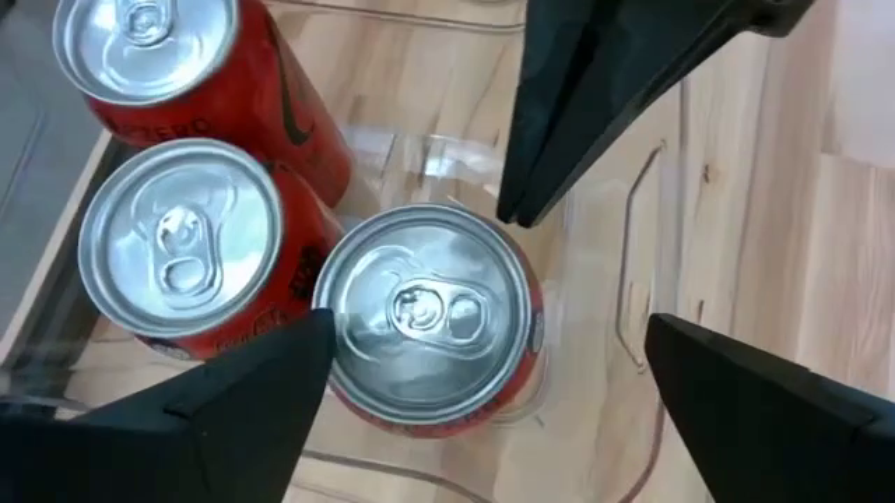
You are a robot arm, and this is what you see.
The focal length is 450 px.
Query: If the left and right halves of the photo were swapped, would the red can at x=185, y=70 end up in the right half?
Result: yes
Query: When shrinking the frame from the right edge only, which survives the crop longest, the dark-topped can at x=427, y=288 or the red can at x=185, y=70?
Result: the red can
